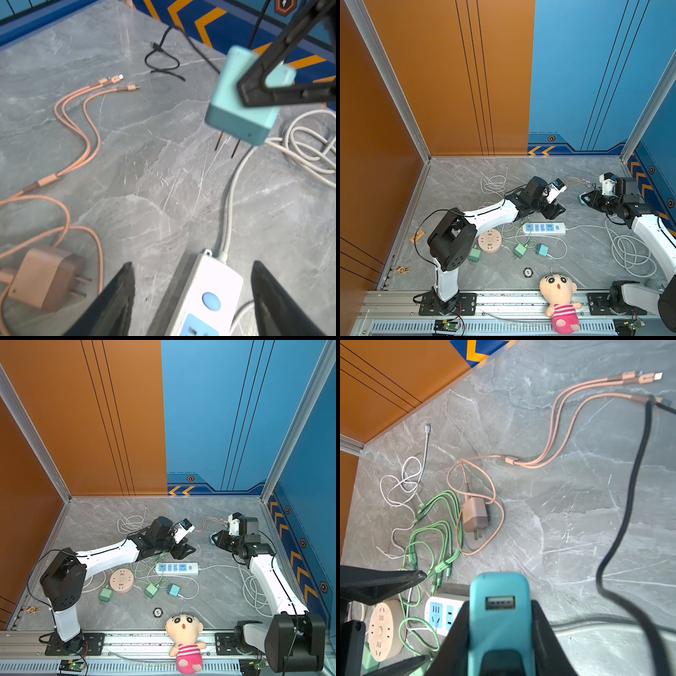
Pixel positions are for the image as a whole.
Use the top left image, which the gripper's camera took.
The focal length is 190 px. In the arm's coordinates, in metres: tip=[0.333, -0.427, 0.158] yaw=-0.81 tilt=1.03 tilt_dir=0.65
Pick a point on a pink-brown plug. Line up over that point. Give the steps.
Pink-brown plug: pixel (48, 276)
Where the gripper would land: (172, 280)
Error right in the picture ≈ -0.115 m
Error up in the picture ≈ 0.002 m
Picture right, in the arm's axes = (cos(yaw), sin(yaw)) = (cos(-0.81), sin(-0.81)) = (0.689, -0.724)
Picture up, in the arm's axes = (-sin(yaw), cos(yaw)) = (0.724, 0.689)
Move = error right · picture right + error up · picture up = -0.115 · (0.689, -0.724) + 0.002 · (0.724, 0.689) = (-0.078, 0.085) m
New position = tip + move = (0.333, -0.427) + (-0.078, 0.085) = (0.255, -0.342) m
Length of the move = √((-0.078)² + 0.085²) = 0.115 m
Lined up already (within 0.02 m)? 0.115 ≥ 0.02, so no
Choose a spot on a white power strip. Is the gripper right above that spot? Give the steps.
White power strip: pixel (211, 288)
Where the gripper would land: (172, 280)
Error right in the picture ≈ 0.038 m
Error up in the picture ≈ -0.007 m
Picture right, in the arm's axes = (cos(yaw), sin(yaw)) = (cos(-0.81), sin(-0.81)) = (0.689, -0.724)
Picture up, in the arm's axes = (-sin(yaw), cos(yaw)) = (0.724, 0.689)
Move = error right · picture right + error up · picture up = 0.038 · (0.689, -0.724) + (-0.007) · (0.724, 0.689) = (0.021, -0.032) m
New position = tip + move = (0.333, -0.427) + (0.021, -0.032) = (0.354, -0.459) m
Length of the move = √(0.021² + (-0.032)²) = 0.038 m
Lined up (within 0.02 m)? 0.038 ≥ 0.02, so no
